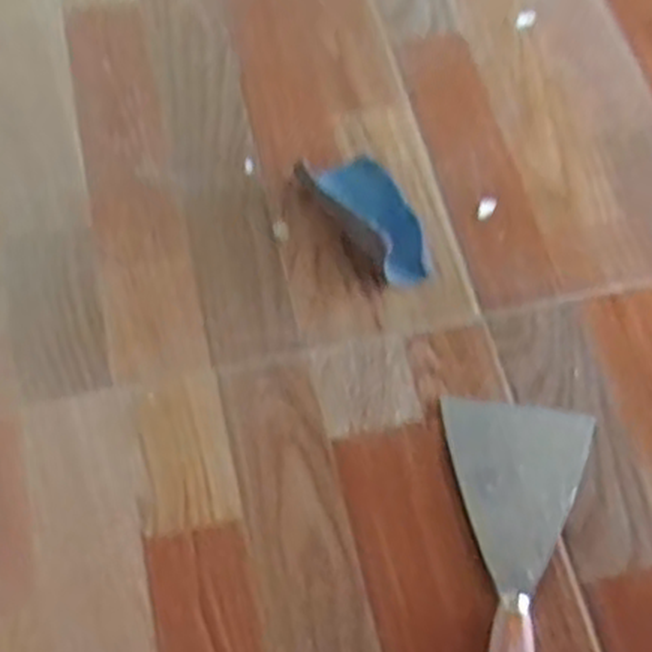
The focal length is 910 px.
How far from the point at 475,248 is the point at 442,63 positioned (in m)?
0.16

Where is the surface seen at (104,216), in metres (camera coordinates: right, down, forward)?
(-0.145, -0.071, 0.596)

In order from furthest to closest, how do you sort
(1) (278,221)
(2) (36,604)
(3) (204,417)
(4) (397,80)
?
(4) (397,80) > (1) (278,221) > (3) (204,417) > (2) (36,604)

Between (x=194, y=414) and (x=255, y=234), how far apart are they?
0.13 metres

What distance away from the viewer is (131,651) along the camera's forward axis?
0.48m

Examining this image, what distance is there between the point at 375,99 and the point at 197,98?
126mm

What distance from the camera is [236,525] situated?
0.51 metres

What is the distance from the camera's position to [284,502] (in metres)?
0.52

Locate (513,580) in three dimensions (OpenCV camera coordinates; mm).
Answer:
(101, 138, 493)

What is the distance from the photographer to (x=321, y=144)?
62.2 centimetres

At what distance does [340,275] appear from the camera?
577 mm

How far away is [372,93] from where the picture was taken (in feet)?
2.14

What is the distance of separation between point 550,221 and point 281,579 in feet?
0.94

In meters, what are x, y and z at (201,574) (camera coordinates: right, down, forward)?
(-0.068, 0.136, 0.499)

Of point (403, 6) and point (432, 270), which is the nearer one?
point (432, 270)

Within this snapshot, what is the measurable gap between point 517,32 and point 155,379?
37.8cm

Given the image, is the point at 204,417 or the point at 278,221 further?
the point at 278,221

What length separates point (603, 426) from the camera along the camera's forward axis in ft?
1.79

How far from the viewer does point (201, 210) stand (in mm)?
601

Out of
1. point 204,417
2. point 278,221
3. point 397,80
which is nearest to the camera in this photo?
point 204,417

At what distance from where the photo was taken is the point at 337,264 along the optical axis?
1.899 ft

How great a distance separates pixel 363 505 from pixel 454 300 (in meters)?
0.14

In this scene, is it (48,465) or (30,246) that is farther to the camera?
(30,246)
